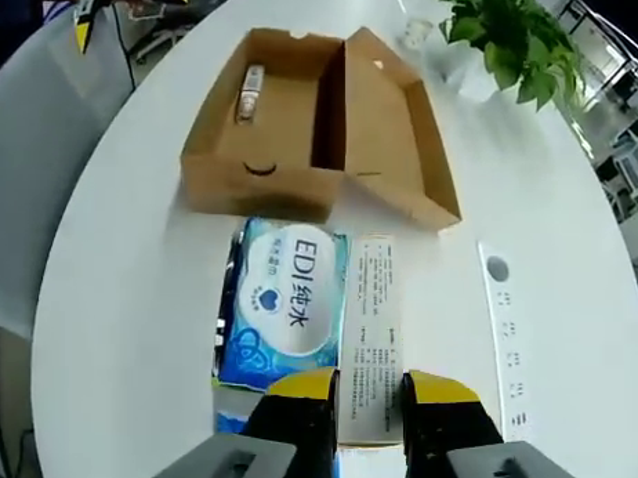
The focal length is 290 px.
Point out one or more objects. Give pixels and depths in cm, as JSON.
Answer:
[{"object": "white oval table", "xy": [124, 294], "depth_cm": 25.3}, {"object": "long white printed carton", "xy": [369, 328], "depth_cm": 12.5}, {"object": "small pale tube", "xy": [249, 91], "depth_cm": 37.2}, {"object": "blue-and-white soft tissue pack", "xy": [283, 301], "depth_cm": 21.5}, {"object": "green potted plant", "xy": [513, 32], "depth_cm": 35.5}]

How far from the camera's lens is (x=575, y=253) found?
40.1cm

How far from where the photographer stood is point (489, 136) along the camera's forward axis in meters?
0.50

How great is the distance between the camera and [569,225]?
433 mm

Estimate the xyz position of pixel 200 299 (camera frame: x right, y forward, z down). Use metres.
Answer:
(-0.119, 0.270, 0.058)

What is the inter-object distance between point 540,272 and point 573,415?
0.25m

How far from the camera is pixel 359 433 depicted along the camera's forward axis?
94mm

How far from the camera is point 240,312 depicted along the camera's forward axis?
0.21m

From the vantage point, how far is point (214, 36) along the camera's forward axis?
0.49 meters

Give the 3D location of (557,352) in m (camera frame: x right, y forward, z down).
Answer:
(0.342, 0.300, 0.175)

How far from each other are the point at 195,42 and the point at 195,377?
60.2cm

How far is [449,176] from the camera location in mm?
344

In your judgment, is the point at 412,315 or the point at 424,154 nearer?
the point at 412,315

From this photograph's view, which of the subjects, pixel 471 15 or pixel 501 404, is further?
pixel 471 15

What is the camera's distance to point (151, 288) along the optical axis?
0.26 m

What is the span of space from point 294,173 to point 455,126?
0.39 metres

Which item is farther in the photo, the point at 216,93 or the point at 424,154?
the point at 424,154

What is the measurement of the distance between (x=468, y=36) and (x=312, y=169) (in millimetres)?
414
